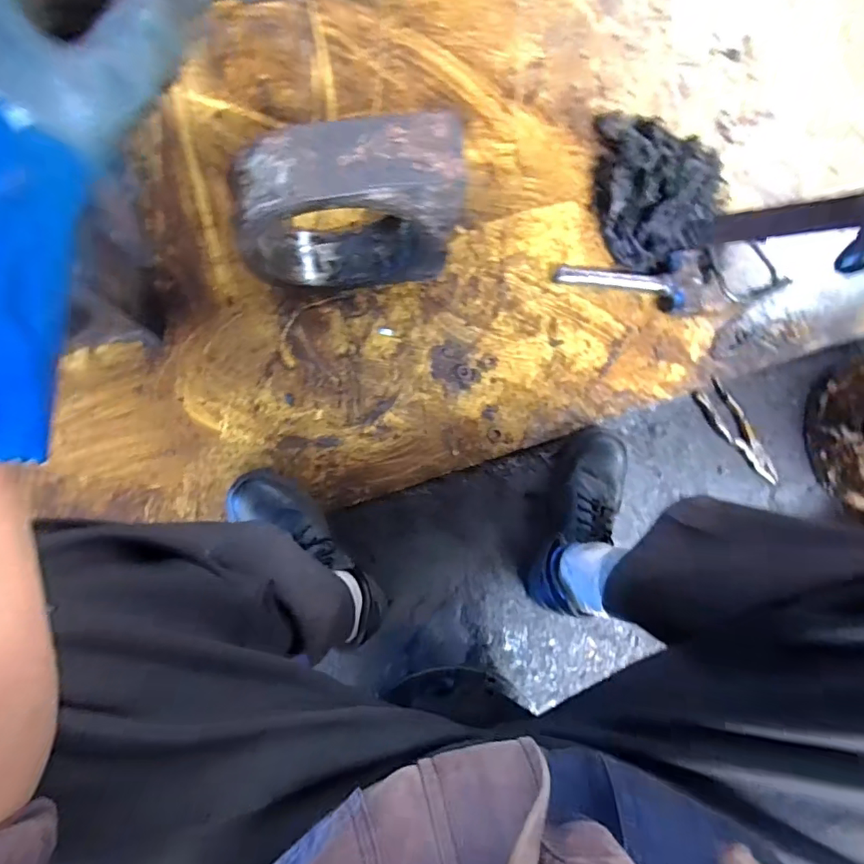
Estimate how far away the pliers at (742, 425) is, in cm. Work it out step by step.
Edge pixels: (706, 385), (772, 485)
Real size across the view ≈ 19.1 cm
Size in the image = √((772 - 706)² + (485 - 385)²) = 120 px
Focal length ≈ 490 px
Distance from the camera = focal length · real size / size in the image = 490 · 19.1 / 120 = 78.0 cm
